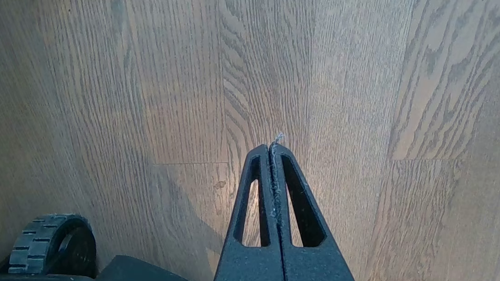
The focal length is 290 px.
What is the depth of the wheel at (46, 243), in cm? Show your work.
Real size ≈ 12.1 cm
Edges: (15, 242), (95, 246)
Apparent size = √((95 − 15)² + (246 − 242)²) = 80 px
Distance = focal length × real size ÷ apparent size = 290 × 12.1 ÷ 80 = 43.9 cm
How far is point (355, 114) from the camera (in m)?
0.430
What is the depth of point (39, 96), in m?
0.440
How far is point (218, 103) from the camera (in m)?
0.434
